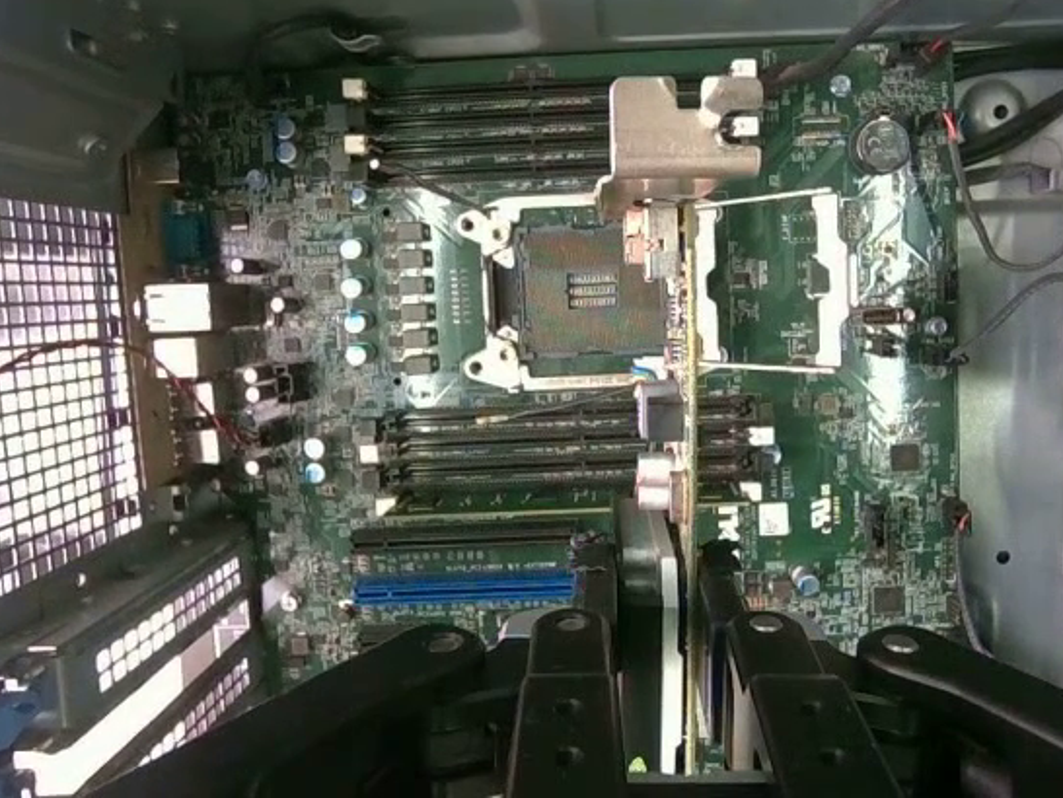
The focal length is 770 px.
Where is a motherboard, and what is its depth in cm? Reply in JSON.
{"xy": [429, 390], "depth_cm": 30.4}
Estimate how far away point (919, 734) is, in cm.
9.5
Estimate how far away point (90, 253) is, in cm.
25.3
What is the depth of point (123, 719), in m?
0.228
